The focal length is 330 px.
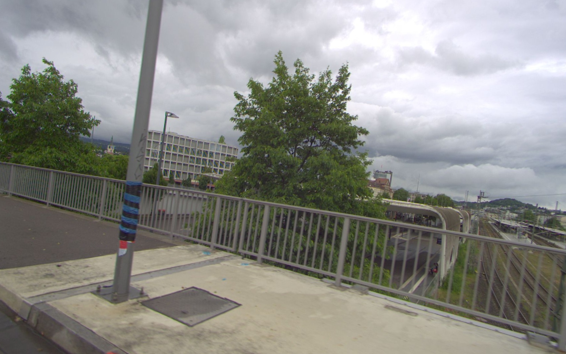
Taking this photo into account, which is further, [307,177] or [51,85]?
[51,85]

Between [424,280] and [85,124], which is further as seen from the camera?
[424,280]

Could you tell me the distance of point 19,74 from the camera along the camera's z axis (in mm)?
12112

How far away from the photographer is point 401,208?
3017 cm

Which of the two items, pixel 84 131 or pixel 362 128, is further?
pixel 84 131

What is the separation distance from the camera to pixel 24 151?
488 inches

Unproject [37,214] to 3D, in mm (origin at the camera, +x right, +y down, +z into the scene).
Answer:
(-5811, 849, 7699)

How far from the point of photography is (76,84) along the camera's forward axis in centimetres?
1379

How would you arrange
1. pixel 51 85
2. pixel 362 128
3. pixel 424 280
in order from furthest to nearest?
pixel 424 280, pixel 51 85, pixel 362 128

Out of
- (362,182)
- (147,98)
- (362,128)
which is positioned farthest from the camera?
(362,182)

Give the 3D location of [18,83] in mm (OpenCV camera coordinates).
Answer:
(-9543, -3234, 11871)

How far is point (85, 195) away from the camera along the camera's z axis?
12.8 meters

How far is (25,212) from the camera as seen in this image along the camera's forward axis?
788 cm

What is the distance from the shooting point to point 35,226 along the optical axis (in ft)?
20.8

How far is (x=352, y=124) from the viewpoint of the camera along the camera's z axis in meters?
11.6

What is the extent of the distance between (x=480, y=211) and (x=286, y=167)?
4318cm

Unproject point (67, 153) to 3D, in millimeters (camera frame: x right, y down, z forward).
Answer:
(-8366, -889, 12711)

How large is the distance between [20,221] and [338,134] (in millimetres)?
8262

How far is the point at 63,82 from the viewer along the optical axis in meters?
13.3

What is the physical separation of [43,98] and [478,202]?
157 feet

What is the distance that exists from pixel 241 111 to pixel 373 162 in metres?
6.20

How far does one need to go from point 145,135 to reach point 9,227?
15.7 ft

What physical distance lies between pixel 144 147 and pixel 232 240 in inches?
287
